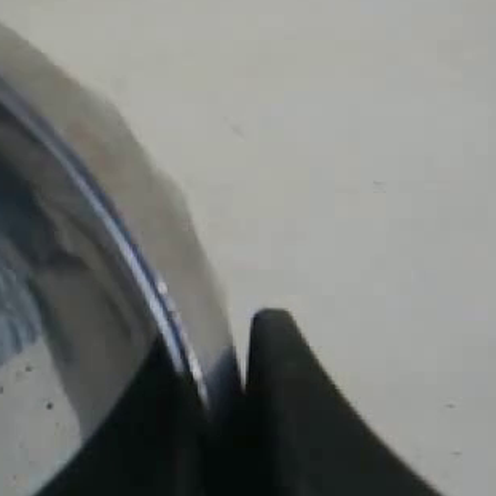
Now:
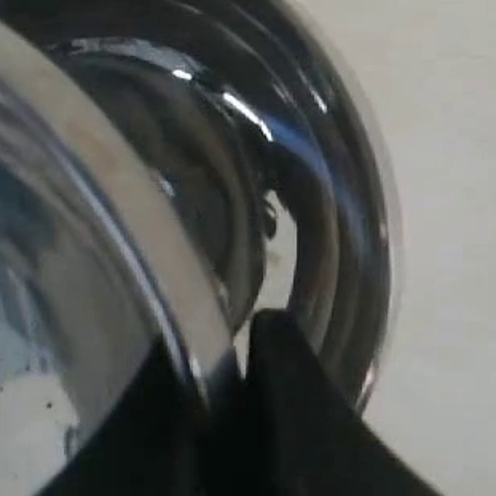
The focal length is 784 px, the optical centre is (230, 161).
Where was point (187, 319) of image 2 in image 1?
moved
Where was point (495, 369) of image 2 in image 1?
out of view
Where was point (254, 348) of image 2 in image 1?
on the gripper
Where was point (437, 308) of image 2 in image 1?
out of view
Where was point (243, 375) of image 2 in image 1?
on the gripper
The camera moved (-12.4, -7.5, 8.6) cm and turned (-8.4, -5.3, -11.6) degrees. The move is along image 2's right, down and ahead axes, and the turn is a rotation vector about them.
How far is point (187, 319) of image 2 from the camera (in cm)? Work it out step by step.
Match in image 1: it moved, so can't triangulate
Depth ≈ 10.0 cm
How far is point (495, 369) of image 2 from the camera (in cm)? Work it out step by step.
Match in image 1: out of view, so can't triangulate
Depth ≈ 20.0 cm
